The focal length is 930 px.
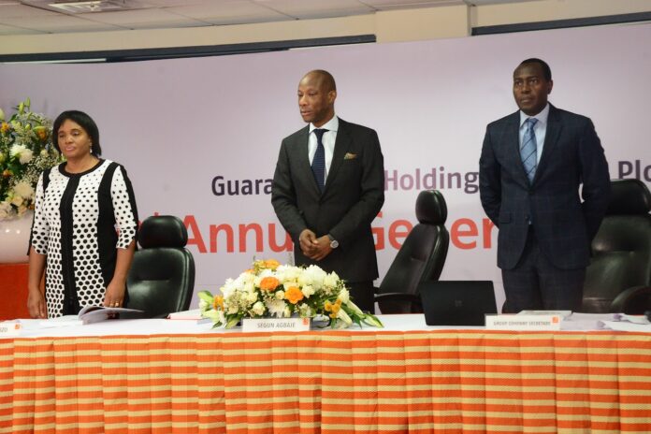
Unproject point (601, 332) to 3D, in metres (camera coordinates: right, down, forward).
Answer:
(0.70, 0.29, 2.34)

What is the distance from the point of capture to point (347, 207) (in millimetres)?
4023

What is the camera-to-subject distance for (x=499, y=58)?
248 inches

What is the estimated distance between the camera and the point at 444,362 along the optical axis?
7.90 feet

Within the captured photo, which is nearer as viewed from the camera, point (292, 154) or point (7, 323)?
point (7, 323)

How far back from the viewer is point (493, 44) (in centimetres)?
631

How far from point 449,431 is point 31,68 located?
5.63 metres

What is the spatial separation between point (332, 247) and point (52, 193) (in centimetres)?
116

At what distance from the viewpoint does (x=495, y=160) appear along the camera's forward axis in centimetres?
394

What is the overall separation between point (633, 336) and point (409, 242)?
2.83 m

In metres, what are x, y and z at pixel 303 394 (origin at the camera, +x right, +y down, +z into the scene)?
(-0.06, 0.47, 2.46)

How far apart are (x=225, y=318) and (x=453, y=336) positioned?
69 centimetres

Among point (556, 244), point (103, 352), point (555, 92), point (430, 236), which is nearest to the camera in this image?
point (103, 352)

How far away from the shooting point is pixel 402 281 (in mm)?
5031

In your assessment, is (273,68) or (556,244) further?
(273,68)

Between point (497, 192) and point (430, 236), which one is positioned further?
point (430, 236)

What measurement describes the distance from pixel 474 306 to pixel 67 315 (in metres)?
1.60

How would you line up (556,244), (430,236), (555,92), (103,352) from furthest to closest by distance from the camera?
(555,92), (430,236), (556,244), (103,352)

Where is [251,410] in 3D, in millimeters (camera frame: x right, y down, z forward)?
(-199, 517, 2477)

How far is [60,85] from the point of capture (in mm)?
7074

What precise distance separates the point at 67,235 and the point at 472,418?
1838mm

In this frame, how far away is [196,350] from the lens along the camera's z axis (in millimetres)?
2516

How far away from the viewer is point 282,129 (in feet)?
22.0
